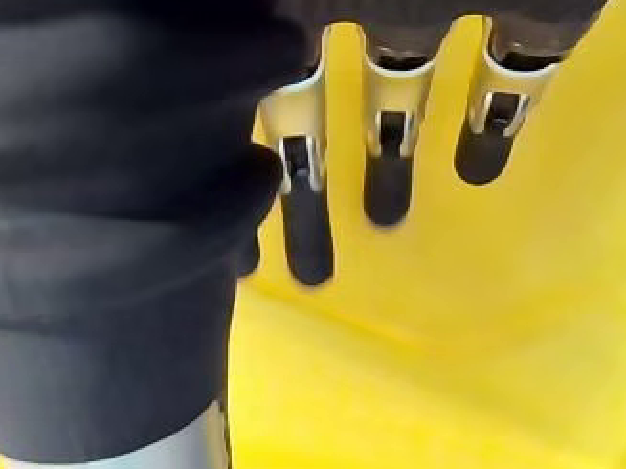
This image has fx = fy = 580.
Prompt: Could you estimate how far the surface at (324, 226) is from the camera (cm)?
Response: 16.0 cm.

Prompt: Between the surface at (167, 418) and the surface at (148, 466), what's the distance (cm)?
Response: 0.6 cm.

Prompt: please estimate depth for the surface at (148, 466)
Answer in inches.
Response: 2.4 in.

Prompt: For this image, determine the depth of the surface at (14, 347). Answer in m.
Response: 0.055 m.

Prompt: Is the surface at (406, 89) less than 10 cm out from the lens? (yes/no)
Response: No.

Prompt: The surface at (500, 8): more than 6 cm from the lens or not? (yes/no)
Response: Yes.

